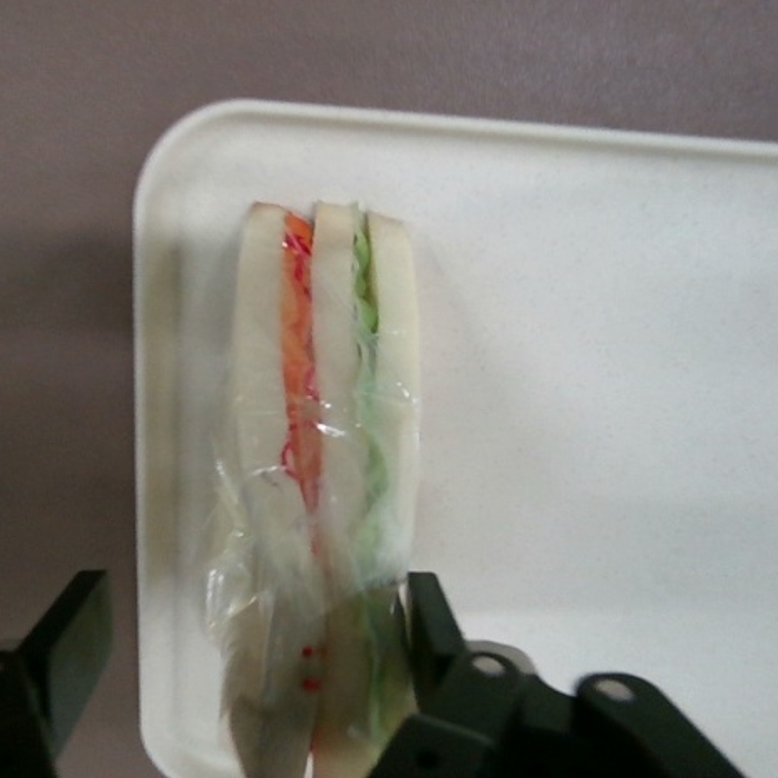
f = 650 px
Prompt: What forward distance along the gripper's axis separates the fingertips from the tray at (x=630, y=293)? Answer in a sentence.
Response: The approach-axis offset between the TCP and the tray at (x=630, y=293) is 4.7 cm.

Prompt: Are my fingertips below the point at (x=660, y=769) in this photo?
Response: No.

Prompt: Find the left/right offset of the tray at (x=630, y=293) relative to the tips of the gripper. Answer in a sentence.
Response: The TCP must translate sideways to align with the tray at (x=630, y=293), by 11.1 cm to the right.

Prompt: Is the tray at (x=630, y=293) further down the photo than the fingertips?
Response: No.

